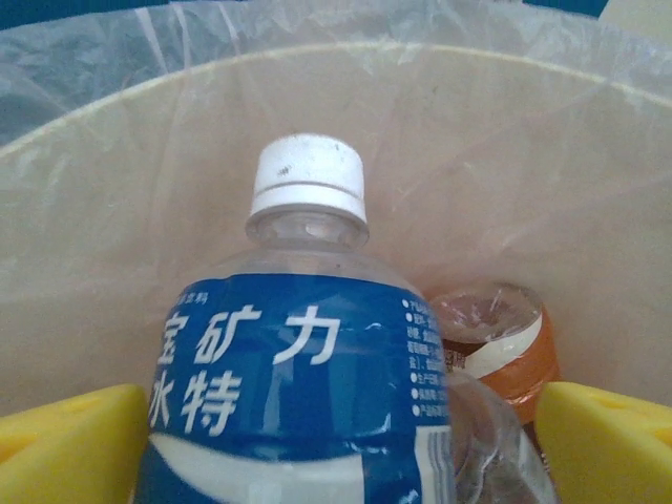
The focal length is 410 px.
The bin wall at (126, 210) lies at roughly 0.122 meters from the camera.
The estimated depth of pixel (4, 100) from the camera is 0.091 meters.
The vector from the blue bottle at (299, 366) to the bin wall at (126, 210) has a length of 0.081 meters.
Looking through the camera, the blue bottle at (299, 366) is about 0.074 meters away.
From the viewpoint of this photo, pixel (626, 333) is 0.169 meters away.
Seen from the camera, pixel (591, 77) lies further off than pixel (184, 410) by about 0.056 meters.
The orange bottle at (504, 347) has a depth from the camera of 0.174 meters.
